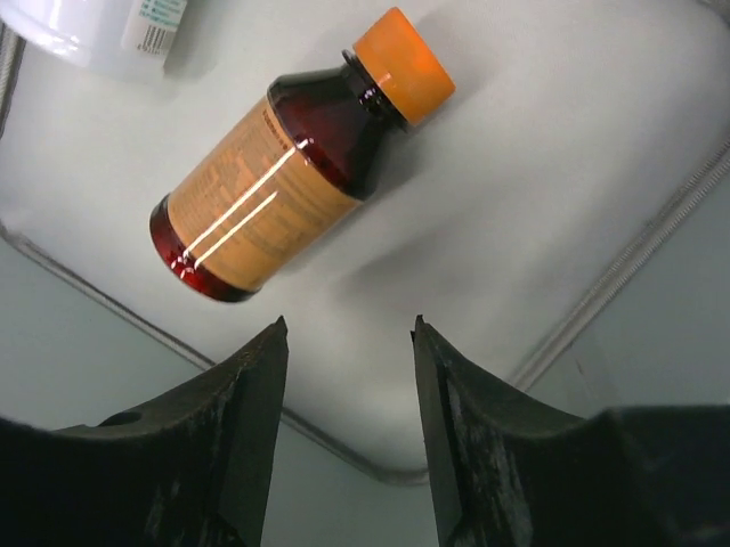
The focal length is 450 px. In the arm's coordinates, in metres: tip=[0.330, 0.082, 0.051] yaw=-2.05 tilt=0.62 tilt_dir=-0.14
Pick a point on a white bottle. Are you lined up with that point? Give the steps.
White bottle: pixel (120, 39)
Where the gripper would land if lowered straight down: (373, 300)
Gap right in the picture ≈ -0.067 m
Gap up in the picture ≈ 0.092 m
Picture right, in the arm's axes = (cos(yaw), sin(yaw)) = (cos(-2.05), sin(-2.05)) = (-0.461, -0.887)
Picture up, in the arm's axes = (-sin(yaw), cos(yaw)) = (0.887, -0.461)
Move = gap right * picture right + gap up * picture up = -0.067 * (-0.461, -0.887) + 0.092 * (0.887, -0.461) = (0.112, 0.017) m
Goal = tip + move = (0.330, 0.082) + (0.112, 0.017) = (0.442, 0.099) m
Distance to move = sqrt(0.112^2 + 0.017^2) = 0.113 m
Lined up (within 0.02 m)? 0.113 >= 0.02, so no
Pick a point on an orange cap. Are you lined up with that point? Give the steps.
Orange cap: pixel (394, 54)
Where the gripper would land if lowered straight down: (373, 300)
Gap right in the picture ≈ 0.016 m
Gap up in the picture ≈ 0.083 m
Picture right, in the arm's axes = (cos(yaw), sin(yaw)) = (cos(-2.05), sin(-2.05)) = (-0.461, -0.887)
Picture up, in the arm's axes = (-sin(yaw), cos(yaw)) = (0.887, -0.461)
Move = gap right * picture right + gap up * picture up = 0.016 * (-0.461, -0.887) + 0.083 * (0.887, -0.461) = (0.066, -0.052) m
Goal = tip + move = (0.330, 0.082) + (0.066, -0.052) = (0.396, 0.030) m
Distance to move = sqrt(0.066^2 + (-0.052)^2) = 0.084 m
Lined up (within 0.02 m)? 0.084 >= 0.02, so no
